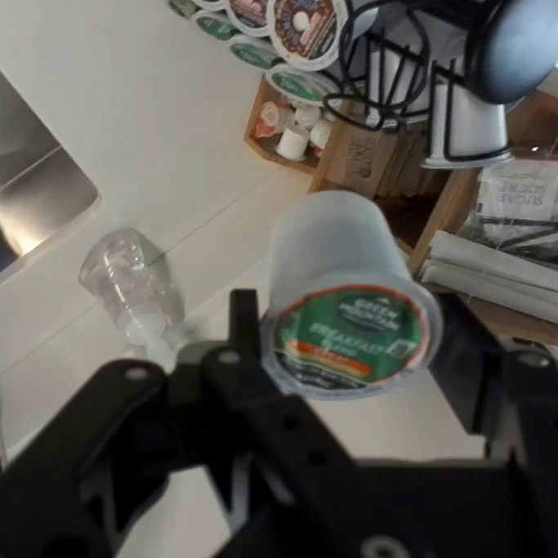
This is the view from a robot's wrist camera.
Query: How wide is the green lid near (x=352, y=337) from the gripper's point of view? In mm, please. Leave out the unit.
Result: 39
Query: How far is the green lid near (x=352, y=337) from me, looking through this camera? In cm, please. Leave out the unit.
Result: 14.7
